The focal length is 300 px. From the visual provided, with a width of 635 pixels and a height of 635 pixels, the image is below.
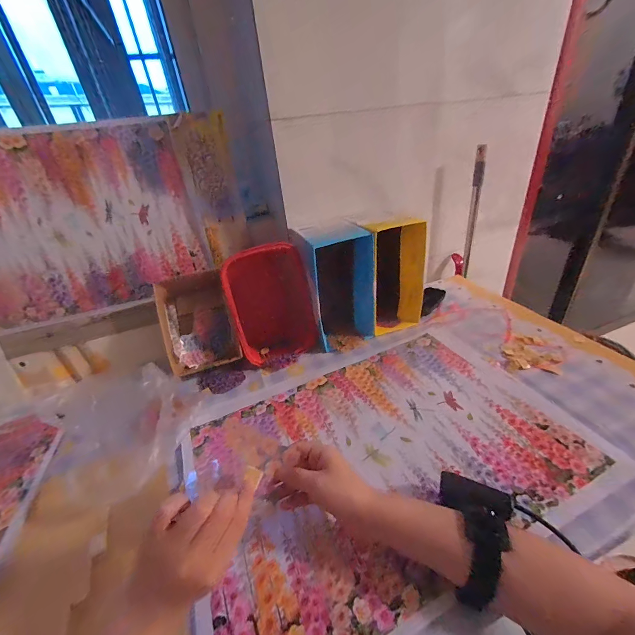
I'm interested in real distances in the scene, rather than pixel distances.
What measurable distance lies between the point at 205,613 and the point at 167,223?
62.9 cm

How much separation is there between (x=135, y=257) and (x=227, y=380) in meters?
0.327

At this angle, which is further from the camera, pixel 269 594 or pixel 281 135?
pixel 281 135

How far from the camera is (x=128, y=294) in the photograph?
2.105 ft

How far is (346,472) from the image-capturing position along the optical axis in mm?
319

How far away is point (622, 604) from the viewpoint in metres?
0.242

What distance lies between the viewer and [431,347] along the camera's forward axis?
590 mm

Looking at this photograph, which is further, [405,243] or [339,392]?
[405,243]

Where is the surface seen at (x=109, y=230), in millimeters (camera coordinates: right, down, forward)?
(-416, -174, 607)

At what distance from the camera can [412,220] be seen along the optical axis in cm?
57.5

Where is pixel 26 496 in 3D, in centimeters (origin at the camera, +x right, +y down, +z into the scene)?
(-37.8, 23.3, 39.4)

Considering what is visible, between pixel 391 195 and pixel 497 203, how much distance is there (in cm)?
52.9

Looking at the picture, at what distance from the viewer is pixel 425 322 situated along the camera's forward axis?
671 mm

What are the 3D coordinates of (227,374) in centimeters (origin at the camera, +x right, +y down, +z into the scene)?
(-17.5, 11.1, 58.9)

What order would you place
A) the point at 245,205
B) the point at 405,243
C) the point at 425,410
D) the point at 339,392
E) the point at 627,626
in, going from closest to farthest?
the point at 627,626 < the point at 425,410 < the point at 339,392 < the point at 405,243 < the point at 245,205

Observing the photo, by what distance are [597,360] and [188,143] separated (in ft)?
2.771

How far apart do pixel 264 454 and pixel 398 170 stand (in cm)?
66.6

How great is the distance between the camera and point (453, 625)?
26.6 centimetres

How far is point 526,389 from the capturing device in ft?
1.579

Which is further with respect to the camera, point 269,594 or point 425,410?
point 425,410

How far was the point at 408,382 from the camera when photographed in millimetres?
520

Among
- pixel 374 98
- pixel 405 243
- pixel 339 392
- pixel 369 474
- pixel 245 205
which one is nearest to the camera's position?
pixel 369 474

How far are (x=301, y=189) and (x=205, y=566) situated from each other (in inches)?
23.04
